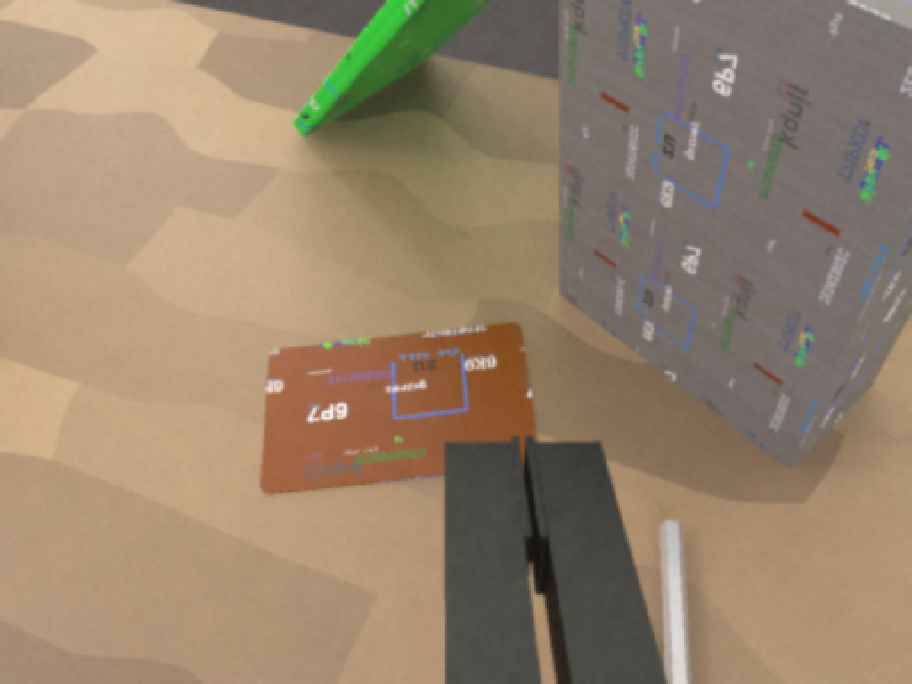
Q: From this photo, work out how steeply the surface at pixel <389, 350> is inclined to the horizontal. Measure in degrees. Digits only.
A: 0
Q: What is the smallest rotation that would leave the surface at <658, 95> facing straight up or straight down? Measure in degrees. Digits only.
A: 90
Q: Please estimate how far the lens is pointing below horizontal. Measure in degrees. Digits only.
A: 54
